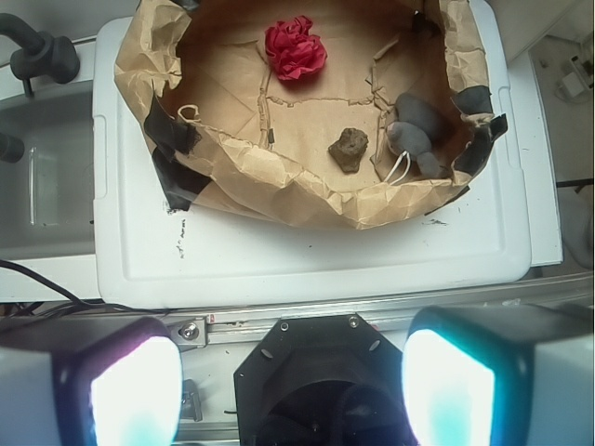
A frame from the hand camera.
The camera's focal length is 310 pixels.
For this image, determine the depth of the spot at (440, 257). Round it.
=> Looks like 11 inches.
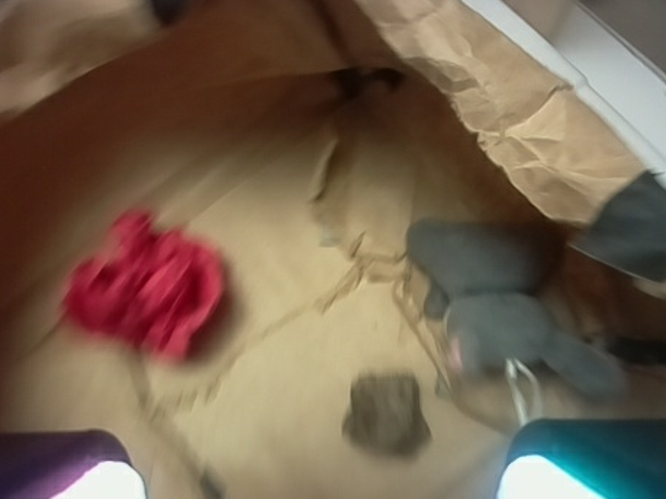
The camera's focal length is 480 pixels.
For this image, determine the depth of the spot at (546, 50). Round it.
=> Looks like 9 inches.
